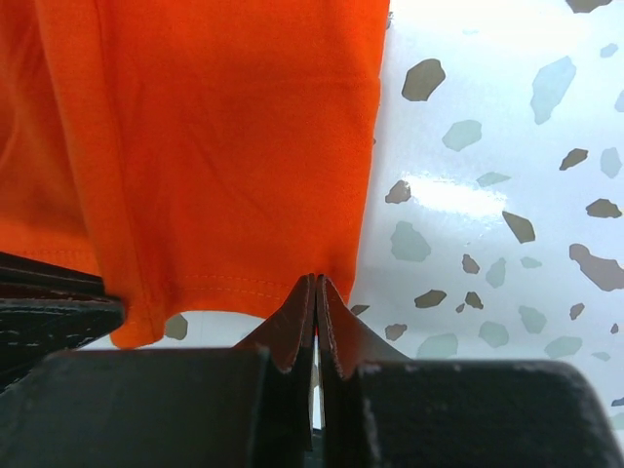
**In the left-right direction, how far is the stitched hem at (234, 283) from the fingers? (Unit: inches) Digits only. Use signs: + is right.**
-1.4

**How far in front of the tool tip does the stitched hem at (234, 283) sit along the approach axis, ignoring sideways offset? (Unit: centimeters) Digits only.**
1.2

